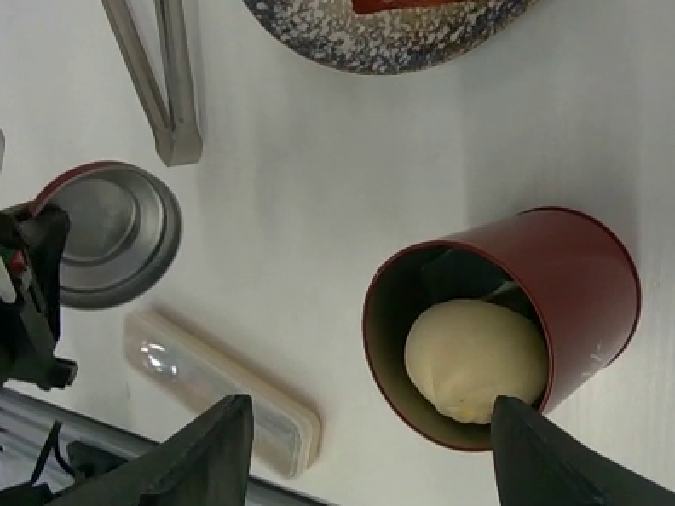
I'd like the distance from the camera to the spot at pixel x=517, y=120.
13 in.
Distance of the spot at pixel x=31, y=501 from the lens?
22 in.
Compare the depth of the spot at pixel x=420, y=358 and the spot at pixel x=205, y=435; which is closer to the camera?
The spot at pixel x=205, y=435.
